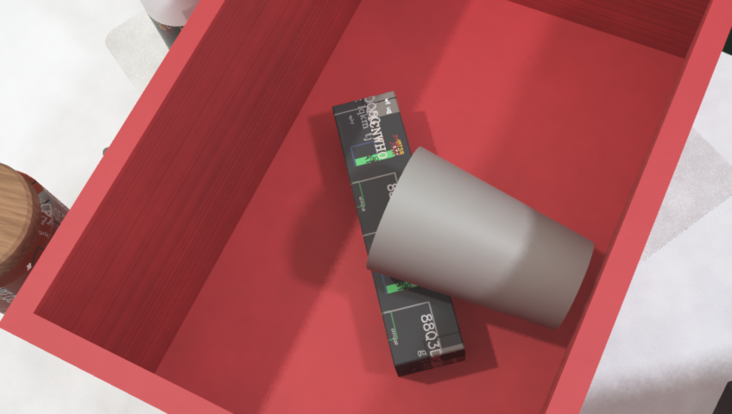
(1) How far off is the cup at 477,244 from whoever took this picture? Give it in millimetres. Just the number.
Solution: 470
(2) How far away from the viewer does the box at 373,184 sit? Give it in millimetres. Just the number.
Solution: 561
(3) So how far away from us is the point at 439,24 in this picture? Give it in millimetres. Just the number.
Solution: 642
